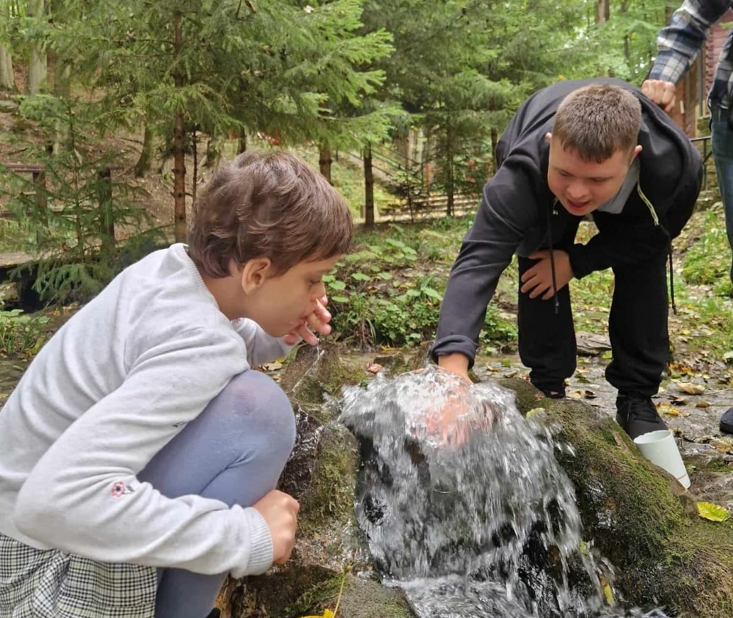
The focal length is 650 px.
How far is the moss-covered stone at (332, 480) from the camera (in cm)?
196.1
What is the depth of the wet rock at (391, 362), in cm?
317.1
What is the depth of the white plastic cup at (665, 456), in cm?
228.7
